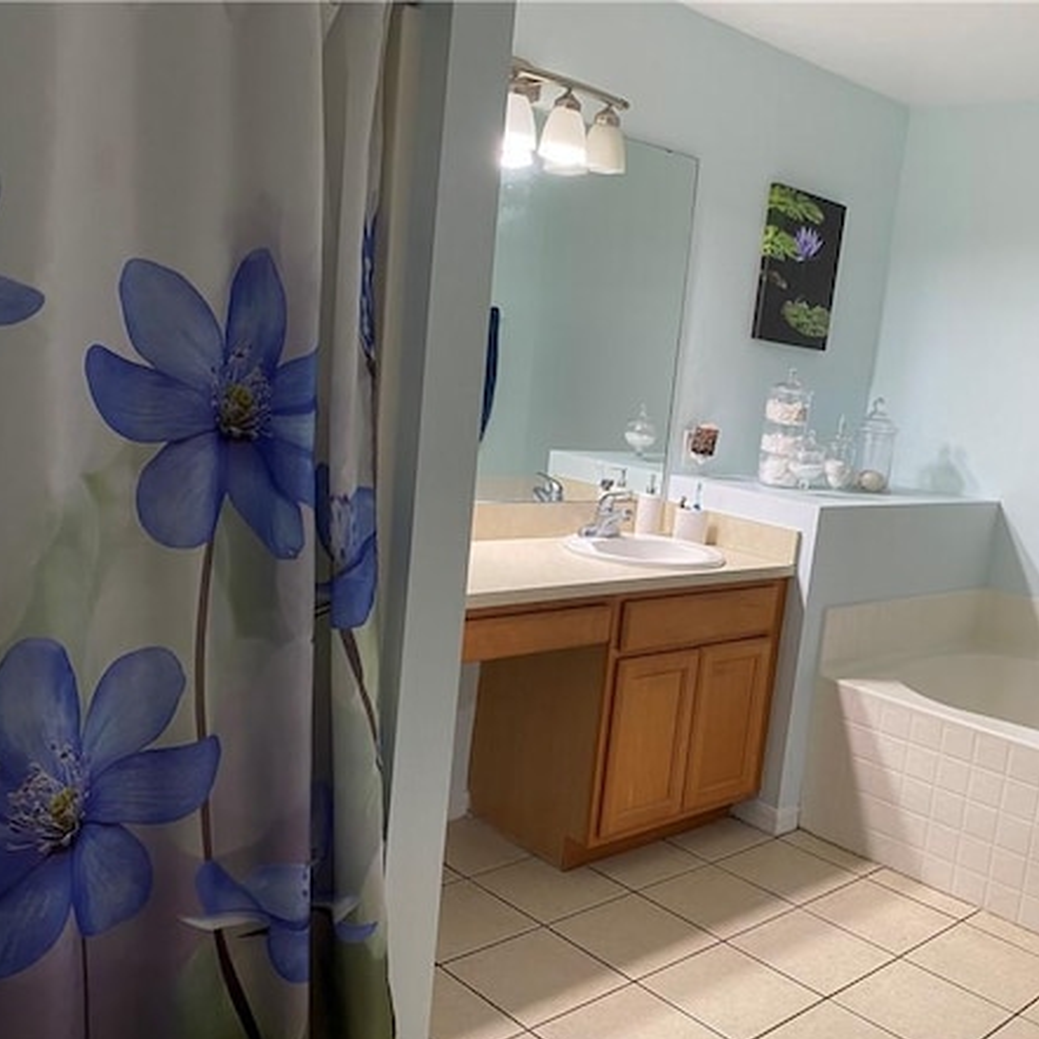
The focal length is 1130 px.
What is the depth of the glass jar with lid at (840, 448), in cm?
383.8
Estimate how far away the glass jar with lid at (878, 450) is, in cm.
393.0
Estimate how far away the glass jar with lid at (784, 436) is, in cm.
355.3
